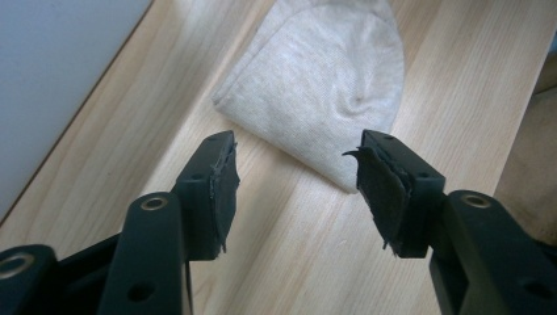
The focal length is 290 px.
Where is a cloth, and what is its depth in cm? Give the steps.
Position in the image: (310, 89)
Edge pixels: (259, 30), (395, 114)
Size in the image = √((395 - 259)² + (114 - 30)²) = 160 px
True size ≈ 7.8 cm
Distance from the camera = focal length · true size / size in the image = 290 · 7.8 / 160 = 14.1 cm
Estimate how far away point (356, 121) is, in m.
0.14
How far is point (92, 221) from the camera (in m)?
0.13
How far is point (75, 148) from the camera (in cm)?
13.5
